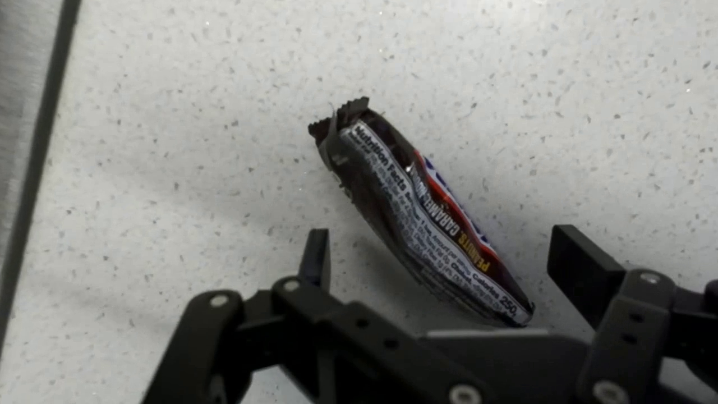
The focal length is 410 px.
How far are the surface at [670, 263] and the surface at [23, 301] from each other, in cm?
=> 32.2 cm
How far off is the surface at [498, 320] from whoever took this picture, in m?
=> 0.175 m
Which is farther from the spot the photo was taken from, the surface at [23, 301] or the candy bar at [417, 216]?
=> the surface at [23, 301]
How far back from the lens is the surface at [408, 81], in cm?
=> 17.5 cm
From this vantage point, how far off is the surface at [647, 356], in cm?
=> 7.7 cm
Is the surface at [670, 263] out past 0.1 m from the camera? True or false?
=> true
